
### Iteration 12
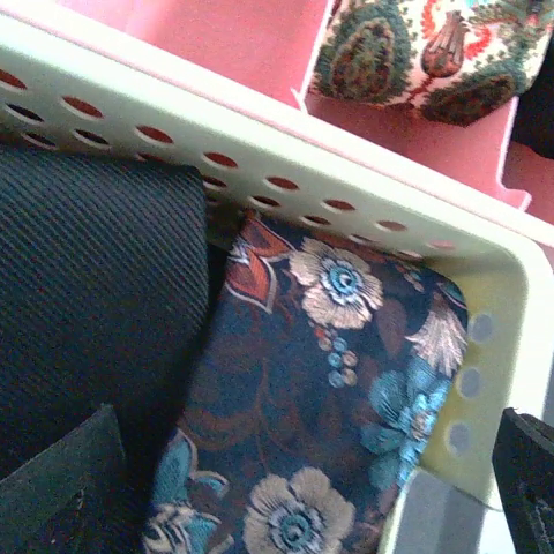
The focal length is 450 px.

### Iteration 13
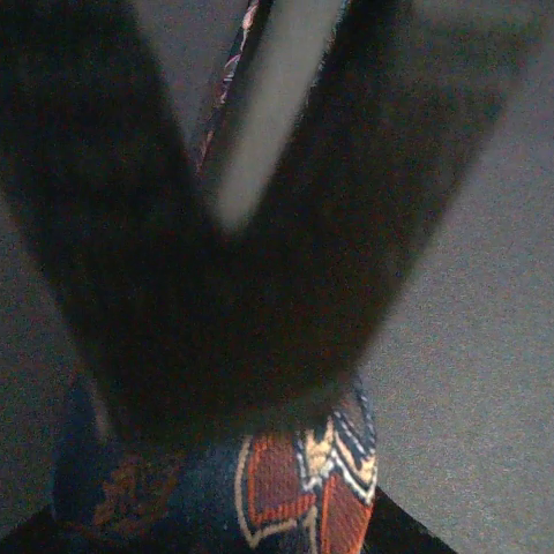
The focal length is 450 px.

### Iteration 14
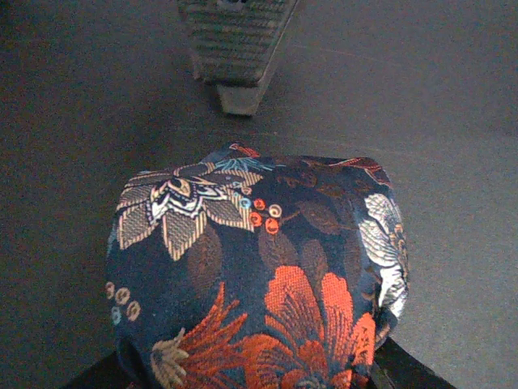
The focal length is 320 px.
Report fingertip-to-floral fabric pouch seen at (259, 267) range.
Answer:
Approx. 47 millimetres
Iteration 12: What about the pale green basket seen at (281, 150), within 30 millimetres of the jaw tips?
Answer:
Nope
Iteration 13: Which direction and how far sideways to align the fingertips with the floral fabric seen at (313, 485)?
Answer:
Right by 11 millimetres
